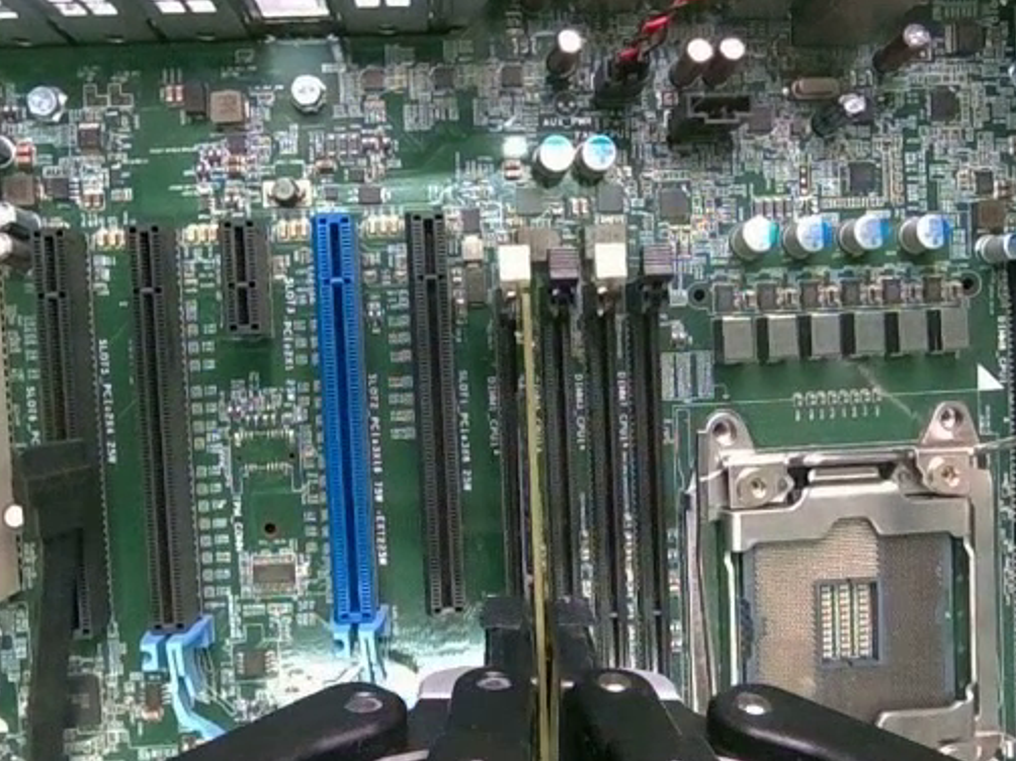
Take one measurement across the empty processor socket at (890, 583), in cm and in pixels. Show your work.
True span ~ 6.8 cm
Opposite edges: (726, 590), (997, 580)
Span in the image = sqrt((997 - 726)**2 + (590 - 580)**2) = 271 px
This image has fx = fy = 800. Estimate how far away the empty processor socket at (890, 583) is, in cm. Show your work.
Depth = focal length * true span / span in the image = 800 * 6.8 / 271 = 20.1 cm
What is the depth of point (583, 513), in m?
0.19
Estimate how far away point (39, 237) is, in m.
0.17
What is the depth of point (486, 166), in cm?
18.5
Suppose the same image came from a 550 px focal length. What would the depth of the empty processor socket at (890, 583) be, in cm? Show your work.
Depth = focal length * true span / span in the image = 550 * 6.8 / 271 = 13.8 cm
